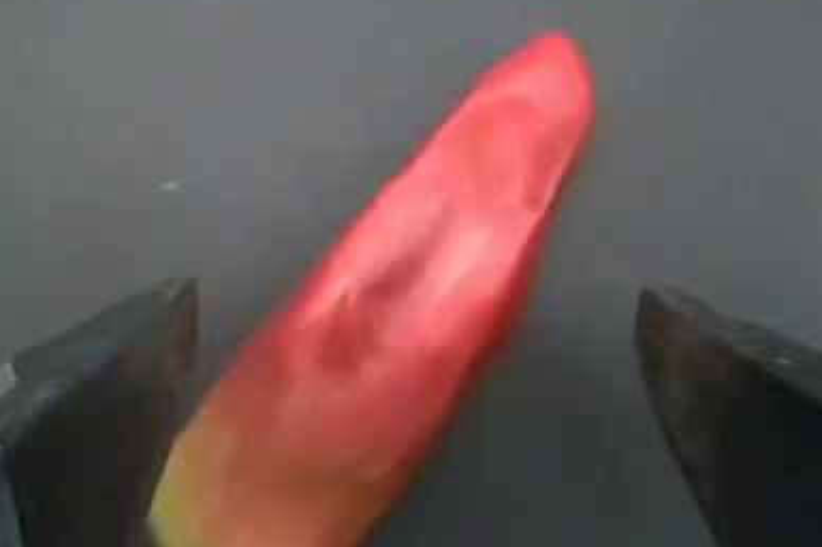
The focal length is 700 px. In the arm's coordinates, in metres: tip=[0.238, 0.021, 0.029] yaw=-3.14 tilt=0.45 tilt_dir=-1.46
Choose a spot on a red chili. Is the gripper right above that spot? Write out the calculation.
Red chili: at (408, 302)
Going straight down, the gripper lands at: (426, 300)
Offset right in the picture ≈ -0.003 m
Offset up in the picture ≈ 0.000 m
Picture right, in the arm's axes = (cos(yaw), sin(yaw)) = (cos(-3.14), sin(-3.14)) = (-1.000, -0.002)
Picture up, in the arm's axes = (-sin(yaw), cos(yaw)) = (0.002, -1.000)
Move = offset right · picture right + offset up · picture up = -0.003 · (-1.000, -0.002) + 0.000 · (0.002, -1.000) = (0.003, 0.000) m
Goal = tip + move = (0.238, 0.021) + (0.003, 0.000) = (0.241, 0.021) m
Length of the move = √(0.003² + 0.000²) = 0.003 m
Lined up (within 0.02 m)? 0.003 < 0.02, so yes
